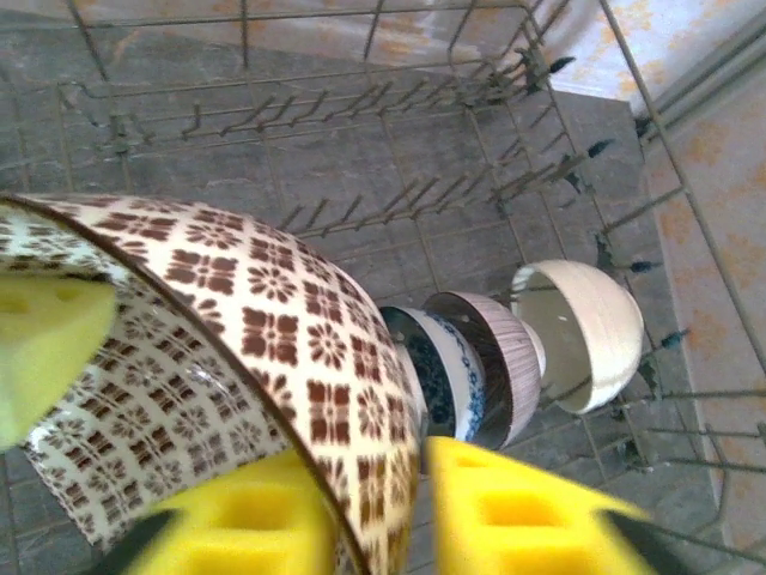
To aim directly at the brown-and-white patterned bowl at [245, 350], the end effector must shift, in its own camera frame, up.
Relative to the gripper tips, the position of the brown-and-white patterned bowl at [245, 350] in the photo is higher.
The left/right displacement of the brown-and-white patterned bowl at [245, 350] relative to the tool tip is 1.8 centimetres left.
